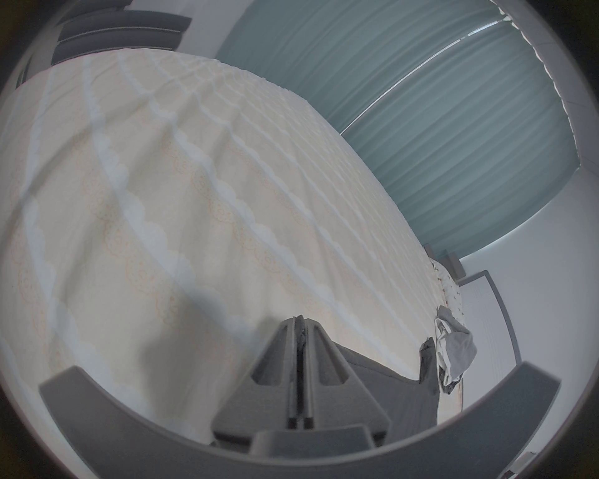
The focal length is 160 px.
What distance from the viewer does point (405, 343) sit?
0.236 metres

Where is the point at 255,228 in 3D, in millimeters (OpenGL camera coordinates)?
(-40, 10, -144)

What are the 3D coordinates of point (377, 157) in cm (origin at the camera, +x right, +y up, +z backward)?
(64.3, 67.4, -116.9)

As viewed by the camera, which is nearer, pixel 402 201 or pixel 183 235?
pixel 183 235

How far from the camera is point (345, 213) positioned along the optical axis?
29.4cm

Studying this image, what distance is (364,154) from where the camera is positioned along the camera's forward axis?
1190 millimetres

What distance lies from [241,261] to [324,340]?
82 mm

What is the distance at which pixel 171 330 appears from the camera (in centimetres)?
6.9

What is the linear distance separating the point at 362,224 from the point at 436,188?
137.0 centimetres

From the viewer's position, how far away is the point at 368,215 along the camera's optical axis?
386 mm

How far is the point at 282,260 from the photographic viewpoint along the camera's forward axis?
0.147 meters

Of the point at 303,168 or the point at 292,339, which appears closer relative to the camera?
the point at 292,339

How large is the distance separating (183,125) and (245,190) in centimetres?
11.1

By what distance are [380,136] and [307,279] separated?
1.408 m

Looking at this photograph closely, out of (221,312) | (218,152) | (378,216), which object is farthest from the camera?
(378,216)

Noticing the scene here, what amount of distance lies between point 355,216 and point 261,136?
229 millimetres

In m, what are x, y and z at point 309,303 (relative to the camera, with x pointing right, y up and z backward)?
(0.009, -0.060, -0.144)

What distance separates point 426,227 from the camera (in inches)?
51.64

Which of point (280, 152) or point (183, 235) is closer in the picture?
point (183, 235)

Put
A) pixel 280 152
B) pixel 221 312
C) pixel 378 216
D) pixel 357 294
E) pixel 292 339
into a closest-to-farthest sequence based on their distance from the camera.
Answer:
pixel 292 339, pixel 221 312, pixel 357 294, pixel 280 152, pixel 378 216

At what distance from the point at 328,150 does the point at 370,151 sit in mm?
984

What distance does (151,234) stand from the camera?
3.23 inches

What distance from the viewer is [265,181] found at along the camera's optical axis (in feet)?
0.602
